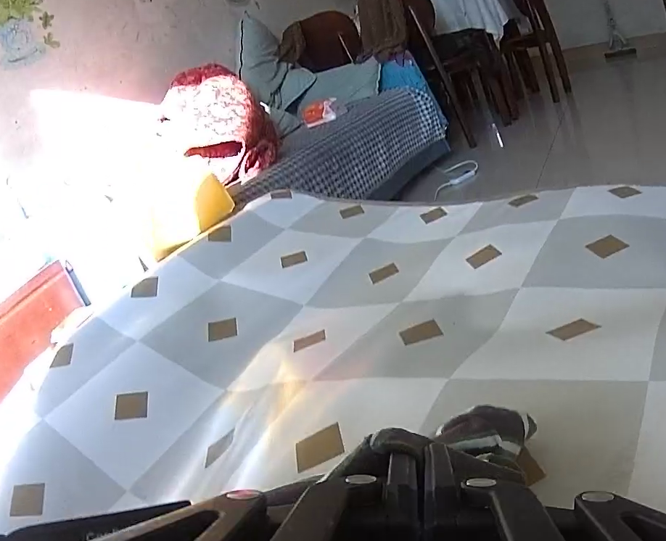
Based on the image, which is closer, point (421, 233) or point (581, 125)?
point (421, 233)

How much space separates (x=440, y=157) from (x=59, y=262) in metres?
1.767

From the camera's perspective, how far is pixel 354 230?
0.973m

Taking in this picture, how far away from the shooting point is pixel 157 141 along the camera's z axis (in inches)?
69.79

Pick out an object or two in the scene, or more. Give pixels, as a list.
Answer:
- garment [488, 430]

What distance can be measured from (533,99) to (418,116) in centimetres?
132.2

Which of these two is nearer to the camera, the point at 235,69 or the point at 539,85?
the point at 235,69

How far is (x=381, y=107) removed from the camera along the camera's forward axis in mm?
1968

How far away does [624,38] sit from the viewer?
3891mm

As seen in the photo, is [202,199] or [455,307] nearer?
[455,307]

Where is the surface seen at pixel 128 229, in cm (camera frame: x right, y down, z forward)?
(-38.9, -8.3, 97.5)

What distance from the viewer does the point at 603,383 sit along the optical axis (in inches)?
14.35

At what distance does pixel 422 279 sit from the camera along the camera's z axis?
749 millimetres

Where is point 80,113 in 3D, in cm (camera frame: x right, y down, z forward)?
(-85.6, -53.7, 162.9)

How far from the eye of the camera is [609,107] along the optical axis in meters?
2.423

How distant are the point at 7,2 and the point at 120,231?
1.158m

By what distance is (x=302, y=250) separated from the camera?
94.1cm

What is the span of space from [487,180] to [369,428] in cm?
158.7
